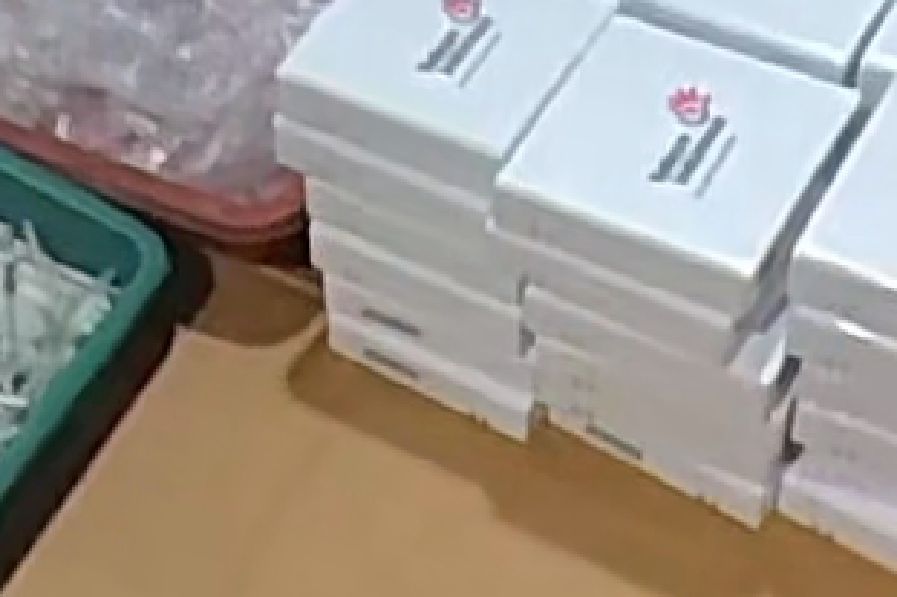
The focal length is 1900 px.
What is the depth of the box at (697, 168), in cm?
59.7
